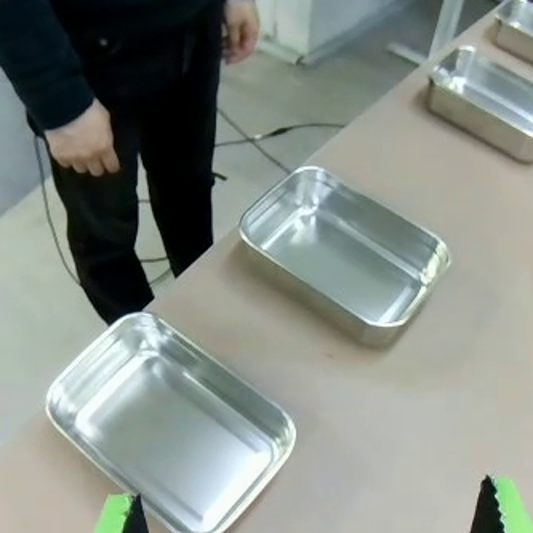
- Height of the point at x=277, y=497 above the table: 0 millimetres
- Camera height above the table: 475 millimetres
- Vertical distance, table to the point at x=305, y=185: 41 millimetres
